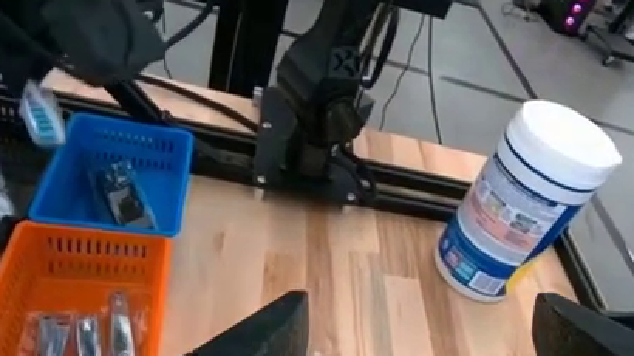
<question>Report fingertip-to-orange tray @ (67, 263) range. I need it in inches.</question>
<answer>16.1 in</answer>
